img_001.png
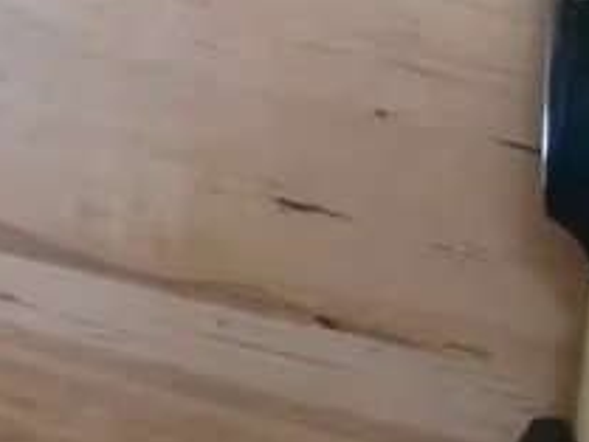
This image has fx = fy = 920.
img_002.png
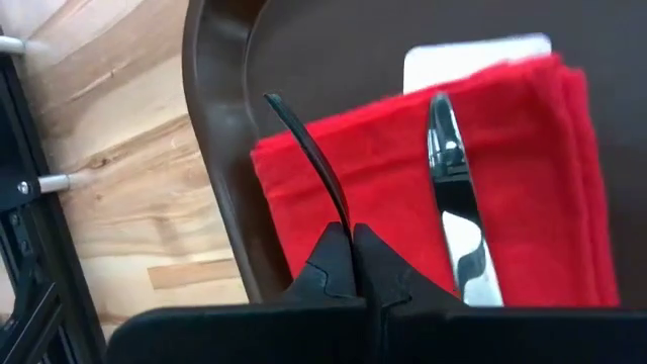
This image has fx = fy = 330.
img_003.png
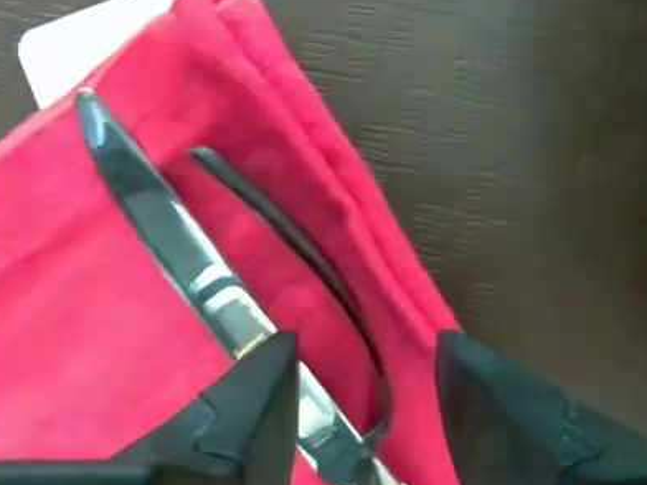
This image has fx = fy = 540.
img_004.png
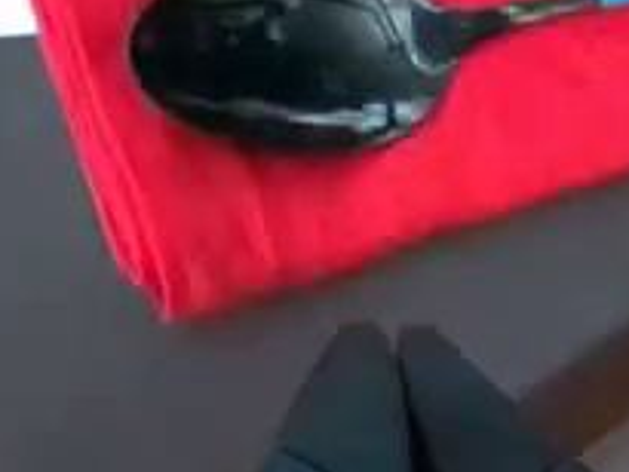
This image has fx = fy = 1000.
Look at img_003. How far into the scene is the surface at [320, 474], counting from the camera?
The depth is 115 mm.
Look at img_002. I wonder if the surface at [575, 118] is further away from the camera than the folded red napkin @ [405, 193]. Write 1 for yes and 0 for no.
0
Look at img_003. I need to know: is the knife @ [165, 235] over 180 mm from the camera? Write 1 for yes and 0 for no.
0
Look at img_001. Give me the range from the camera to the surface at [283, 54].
Approximately 82 mm.
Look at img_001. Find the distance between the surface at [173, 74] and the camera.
That's 85 mm.
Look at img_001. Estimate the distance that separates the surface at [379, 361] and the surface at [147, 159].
27 mm
